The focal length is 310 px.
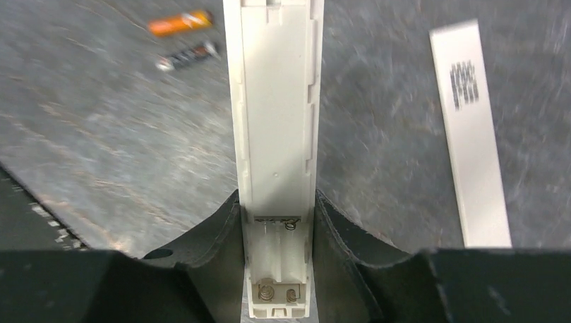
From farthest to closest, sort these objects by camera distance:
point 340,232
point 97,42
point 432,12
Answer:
point 97,42 → point 432,12 → point 340,232

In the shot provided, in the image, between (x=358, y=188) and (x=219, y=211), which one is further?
(x=358, y=188)

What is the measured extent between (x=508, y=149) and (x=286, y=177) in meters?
0.172

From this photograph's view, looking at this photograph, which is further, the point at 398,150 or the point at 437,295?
the point at 398,150

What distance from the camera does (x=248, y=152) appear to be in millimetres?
106

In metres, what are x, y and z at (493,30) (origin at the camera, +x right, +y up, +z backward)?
(0.133, 0.084, -0.194)

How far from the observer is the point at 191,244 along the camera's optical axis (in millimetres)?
81

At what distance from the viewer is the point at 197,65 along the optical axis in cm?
21.7

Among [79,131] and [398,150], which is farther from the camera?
[79,131]

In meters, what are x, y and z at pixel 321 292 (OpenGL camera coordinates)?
(0.012, -0.045, -0.106)

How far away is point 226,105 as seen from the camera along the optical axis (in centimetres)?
21.8

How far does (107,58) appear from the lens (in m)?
0.224

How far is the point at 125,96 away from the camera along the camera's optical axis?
22.6 cm

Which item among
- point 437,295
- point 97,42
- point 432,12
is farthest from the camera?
point 97,42

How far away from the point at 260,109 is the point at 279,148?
15 millimetres

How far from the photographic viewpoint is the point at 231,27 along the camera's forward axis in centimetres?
8.8

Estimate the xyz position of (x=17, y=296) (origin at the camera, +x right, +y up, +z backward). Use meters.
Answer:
(-0.028, -0.014, -0.031)

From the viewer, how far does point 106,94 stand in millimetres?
227

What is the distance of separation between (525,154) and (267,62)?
7.75 inches

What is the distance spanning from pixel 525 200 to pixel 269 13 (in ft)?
0.698

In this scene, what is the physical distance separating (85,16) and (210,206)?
17.0cm

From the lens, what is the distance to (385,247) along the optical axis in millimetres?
79

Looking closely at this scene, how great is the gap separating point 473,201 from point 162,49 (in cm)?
24.1
